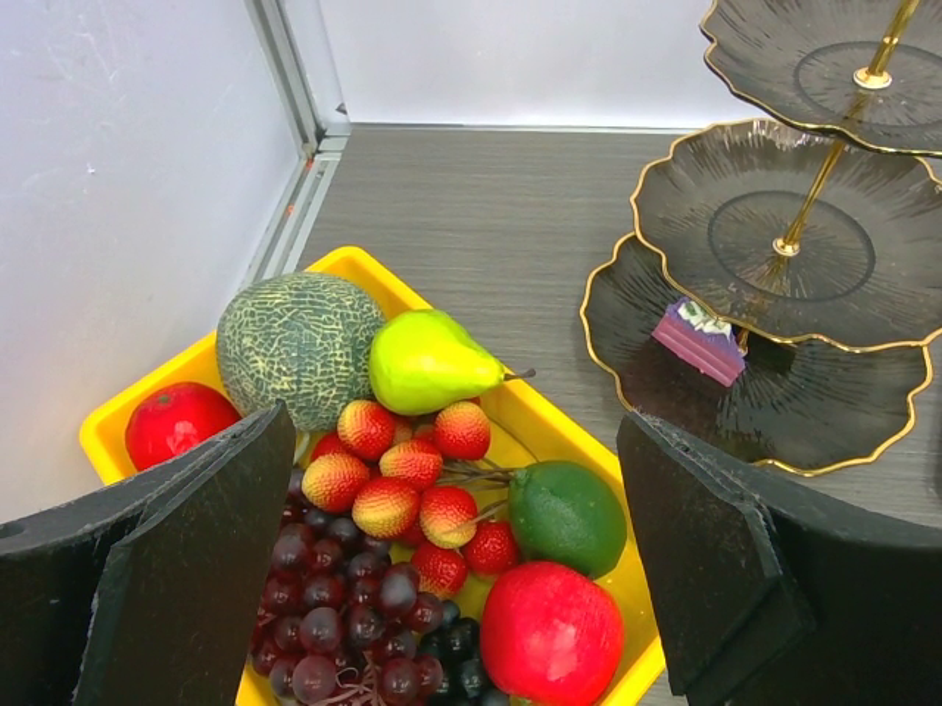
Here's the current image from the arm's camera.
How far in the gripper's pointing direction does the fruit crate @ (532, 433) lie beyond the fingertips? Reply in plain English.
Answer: 13.4 centimeters.
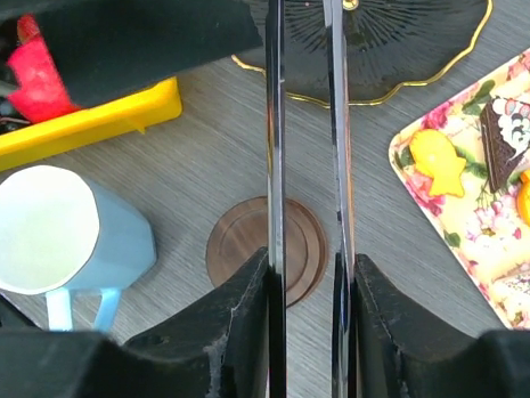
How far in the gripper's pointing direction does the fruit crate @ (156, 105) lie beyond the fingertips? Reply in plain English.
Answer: 20.4 centimeters.
